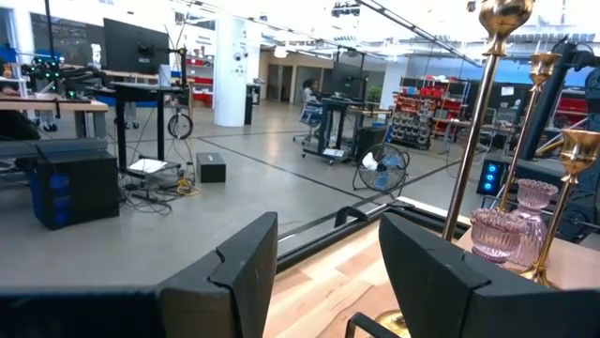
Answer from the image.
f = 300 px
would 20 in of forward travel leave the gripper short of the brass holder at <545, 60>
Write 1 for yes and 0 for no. 0
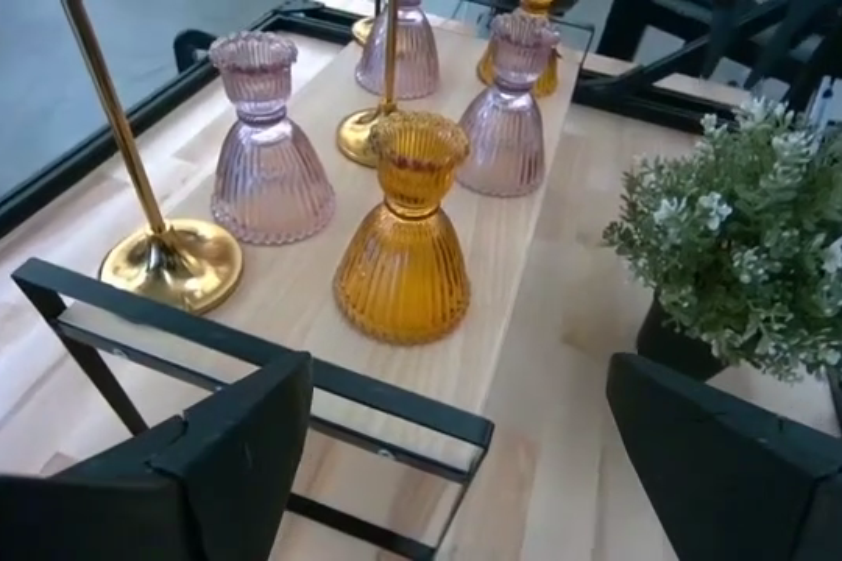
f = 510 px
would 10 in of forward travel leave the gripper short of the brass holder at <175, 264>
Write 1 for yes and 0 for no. 0
